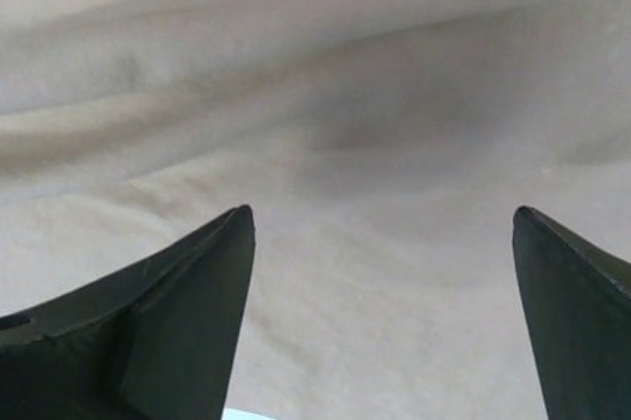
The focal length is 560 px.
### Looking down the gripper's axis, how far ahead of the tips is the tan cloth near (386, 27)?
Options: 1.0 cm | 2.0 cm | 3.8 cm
3.8 cm

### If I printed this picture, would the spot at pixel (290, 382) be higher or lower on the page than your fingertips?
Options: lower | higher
lower

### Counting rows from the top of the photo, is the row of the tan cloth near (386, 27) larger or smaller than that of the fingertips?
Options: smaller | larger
smaller

